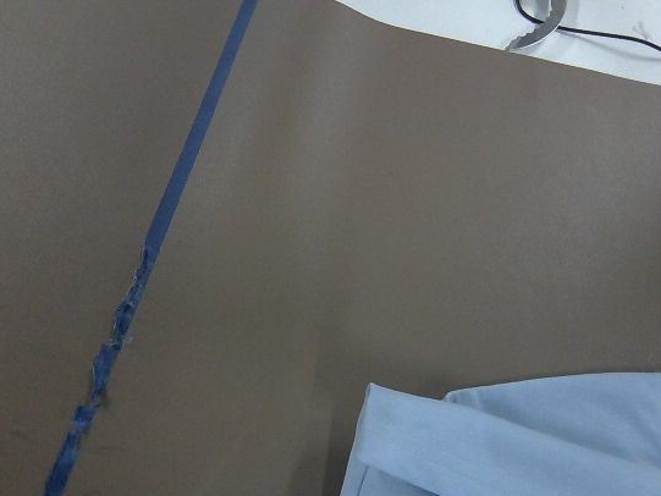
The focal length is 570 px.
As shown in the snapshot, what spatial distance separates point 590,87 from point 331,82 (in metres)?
0.174

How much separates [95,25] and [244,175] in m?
0.154

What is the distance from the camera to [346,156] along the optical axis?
1.149 ft

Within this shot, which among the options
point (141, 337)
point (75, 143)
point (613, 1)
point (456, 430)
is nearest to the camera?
point (456, 430)

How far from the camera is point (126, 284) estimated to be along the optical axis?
311 mm

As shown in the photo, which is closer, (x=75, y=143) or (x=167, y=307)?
(x=167, y=307)

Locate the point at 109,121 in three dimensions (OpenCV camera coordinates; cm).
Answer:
(-13.5, -7.7, 35.4)

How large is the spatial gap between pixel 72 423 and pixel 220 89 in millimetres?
214

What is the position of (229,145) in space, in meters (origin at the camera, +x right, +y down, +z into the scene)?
(-0.062, -0.062, 0.350)

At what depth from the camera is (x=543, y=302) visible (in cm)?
31.6

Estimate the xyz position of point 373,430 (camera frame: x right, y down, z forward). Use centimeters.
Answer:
(2.1, 8.8, 27.0)

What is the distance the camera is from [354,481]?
27.2 centimetres

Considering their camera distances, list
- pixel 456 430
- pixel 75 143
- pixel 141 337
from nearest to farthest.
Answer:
1. pixel 456 430
2. pixel 141 337
3. pixel 75 143

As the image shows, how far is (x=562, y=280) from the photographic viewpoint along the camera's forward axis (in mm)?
322

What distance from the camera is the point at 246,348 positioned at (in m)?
0.299

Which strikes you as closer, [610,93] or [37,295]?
[37,295]

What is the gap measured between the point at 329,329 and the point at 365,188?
3.55 inches

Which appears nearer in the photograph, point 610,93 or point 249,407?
point 249,407

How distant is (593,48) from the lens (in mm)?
536

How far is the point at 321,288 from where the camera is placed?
12.37 inches

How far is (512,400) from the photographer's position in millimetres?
293

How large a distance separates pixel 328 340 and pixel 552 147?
0.191 meters

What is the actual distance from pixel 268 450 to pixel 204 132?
19.2 centimetres
